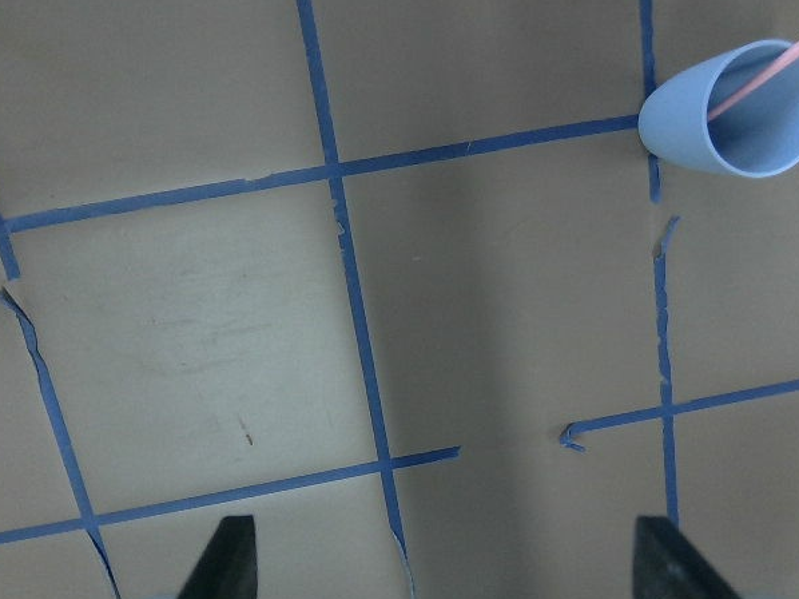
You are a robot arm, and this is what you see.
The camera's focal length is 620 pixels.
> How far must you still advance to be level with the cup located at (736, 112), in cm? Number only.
29.9
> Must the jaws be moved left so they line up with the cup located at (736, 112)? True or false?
False
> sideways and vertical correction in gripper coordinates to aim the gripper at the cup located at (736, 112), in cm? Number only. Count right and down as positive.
(22.9, -16.3)
